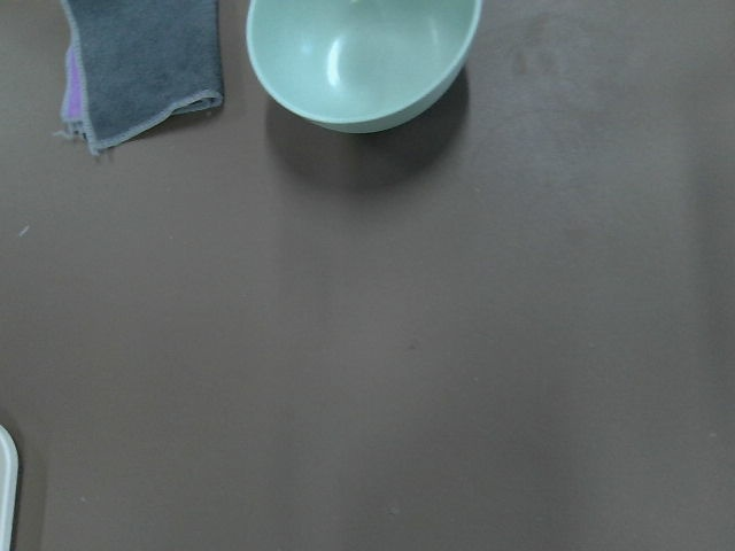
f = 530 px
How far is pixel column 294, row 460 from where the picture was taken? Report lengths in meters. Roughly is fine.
0.32 meters

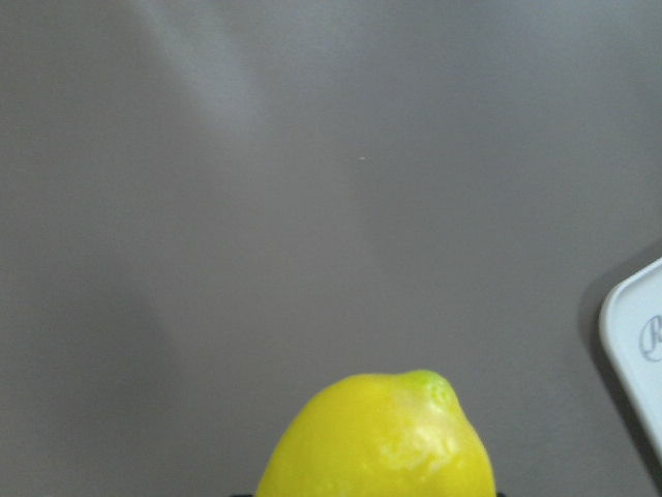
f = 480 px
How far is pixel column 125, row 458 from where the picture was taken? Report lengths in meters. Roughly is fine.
0.26 meters

